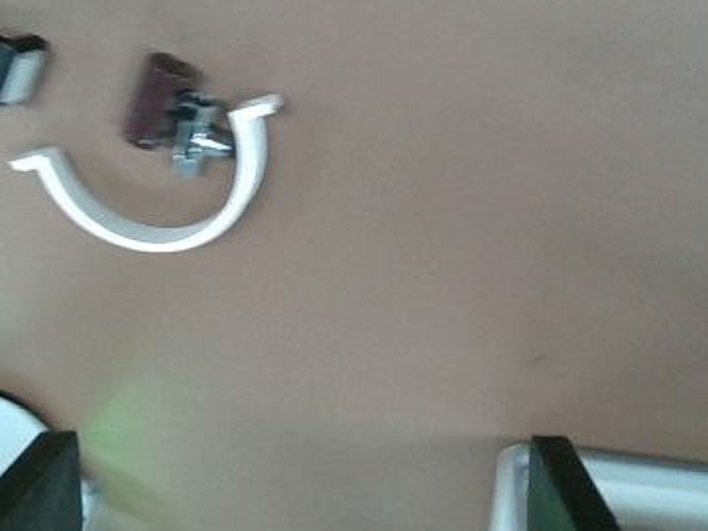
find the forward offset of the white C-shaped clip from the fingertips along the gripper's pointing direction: Around 380 mm forward.
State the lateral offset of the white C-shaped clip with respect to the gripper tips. 203 mm left.
